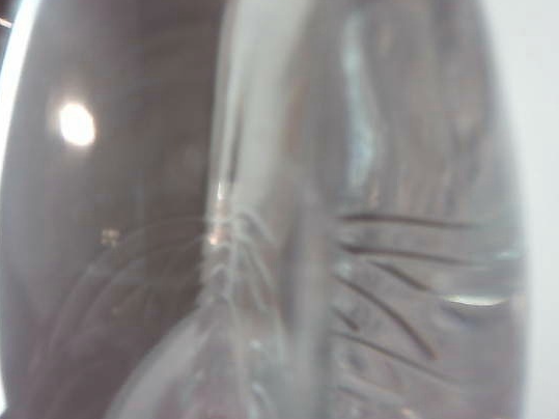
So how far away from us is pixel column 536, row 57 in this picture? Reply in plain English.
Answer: Pixel column 536, row 57 sits 0.193 m from the camera.
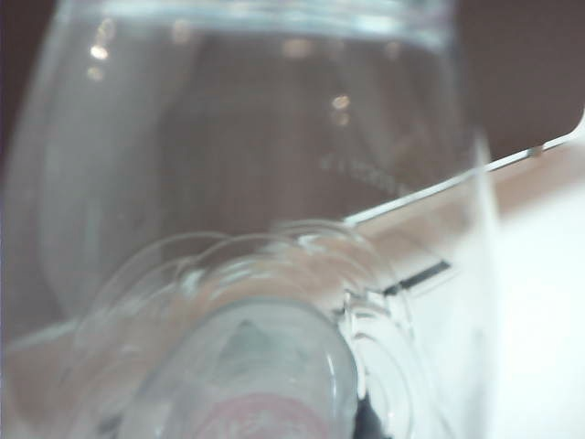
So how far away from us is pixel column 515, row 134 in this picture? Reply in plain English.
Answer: Pixel column 515, row 134 sits 0.601 m from the camera.
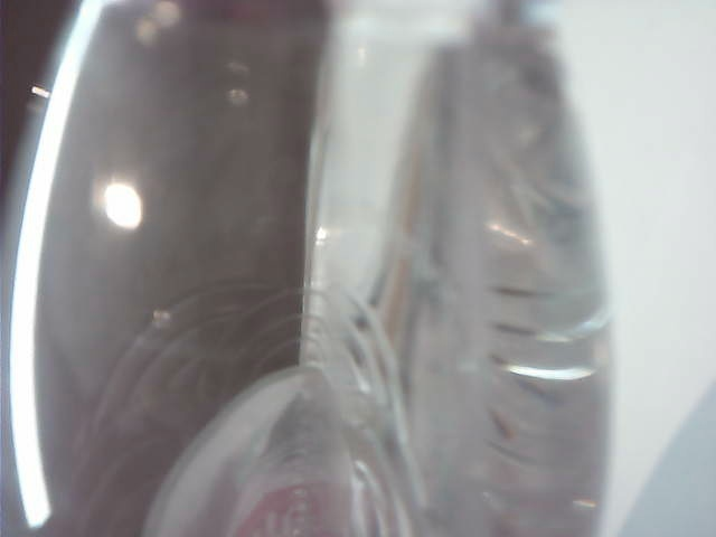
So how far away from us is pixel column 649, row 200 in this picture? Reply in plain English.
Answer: Pixel column 649, row 200 sits 0.183 m from the camera.
